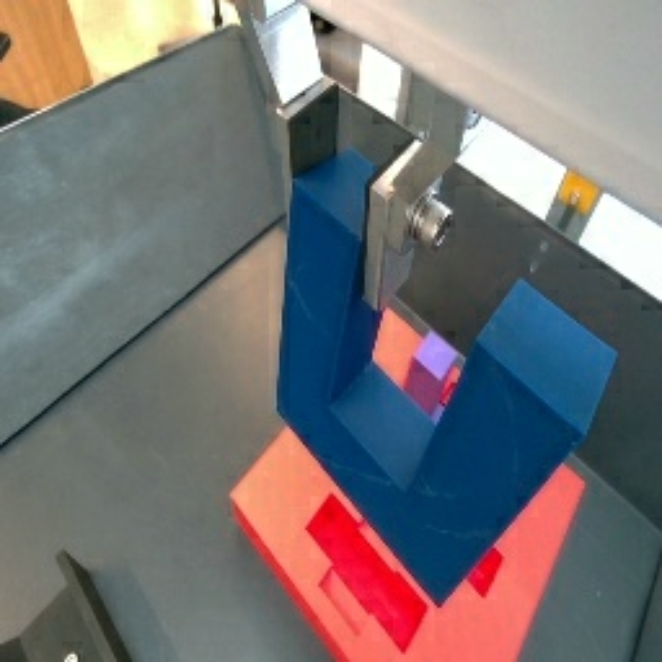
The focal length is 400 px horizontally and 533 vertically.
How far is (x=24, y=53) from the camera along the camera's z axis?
1604mm

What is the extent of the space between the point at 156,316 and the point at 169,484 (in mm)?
167

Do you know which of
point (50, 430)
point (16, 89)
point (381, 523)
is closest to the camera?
point (381, 523)

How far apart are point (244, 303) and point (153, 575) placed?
254 mm

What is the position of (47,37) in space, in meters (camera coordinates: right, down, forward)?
(-1.147, -0.915, 1.664)

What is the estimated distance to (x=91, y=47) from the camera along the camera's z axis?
1977mm

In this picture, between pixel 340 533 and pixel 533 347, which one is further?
pixel 340 533

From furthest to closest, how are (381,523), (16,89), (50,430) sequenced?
1. (16,89)
2. (50,430)
3. (381,523)

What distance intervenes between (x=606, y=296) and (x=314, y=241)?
36.0 cm

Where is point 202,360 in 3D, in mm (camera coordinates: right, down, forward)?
(-143, 27, 478)

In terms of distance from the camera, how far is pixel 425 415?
0.575ft

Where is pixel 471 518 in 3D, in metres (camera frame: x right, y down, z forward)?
(0.048, 0.046, 0.131)

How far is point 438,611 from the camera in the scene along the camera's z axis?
1.028ft

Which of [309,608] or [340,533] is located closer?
[309,608]

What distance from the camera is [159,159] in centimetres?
50.6

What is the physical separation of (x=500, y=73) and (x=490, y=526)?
3.99 inches

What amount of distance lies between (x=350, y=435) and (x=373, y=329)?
34 millimetres

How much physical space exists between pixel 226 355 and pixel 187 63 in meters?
0.299

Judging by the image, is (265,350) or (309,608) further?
(265,350)

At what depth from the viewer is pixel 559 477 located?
37.0 cm

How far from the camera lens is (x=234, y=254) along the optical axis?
559 mm

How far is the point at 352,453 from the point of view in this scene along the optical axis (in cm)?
17.0

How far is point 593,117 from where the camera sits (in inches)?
2.37
